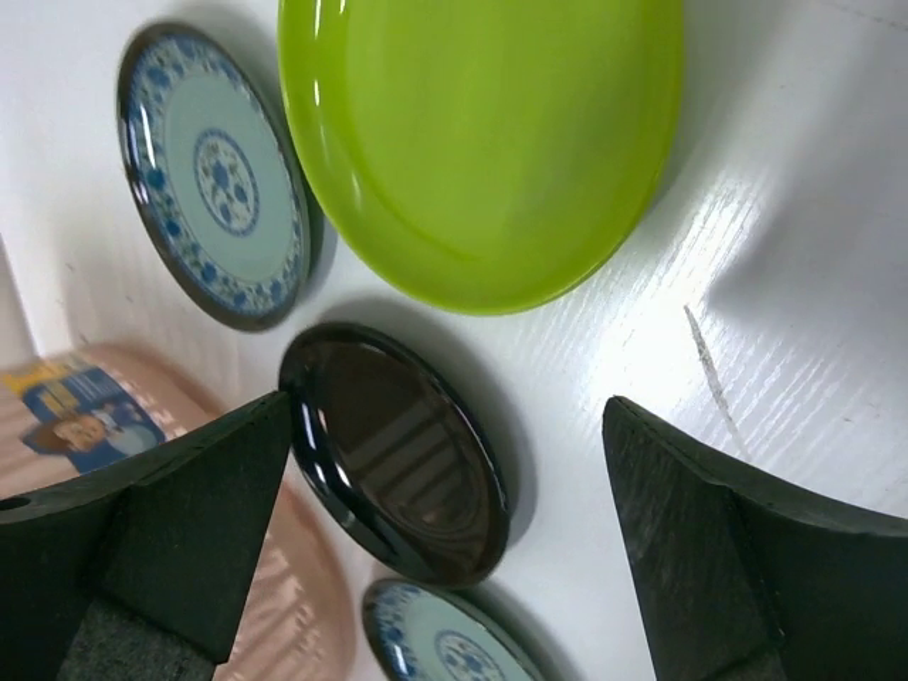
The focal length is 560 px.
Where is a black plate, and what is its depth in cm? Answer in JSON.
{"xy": [392, 453], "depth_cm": 28.8}
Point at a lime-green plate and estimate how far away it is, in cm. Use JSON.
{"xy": [484, 141], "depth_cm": 18.9}
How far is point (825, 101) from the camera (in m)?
0.13
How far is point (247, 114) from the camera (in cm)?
25.6
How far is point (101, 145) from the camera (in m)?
0.35
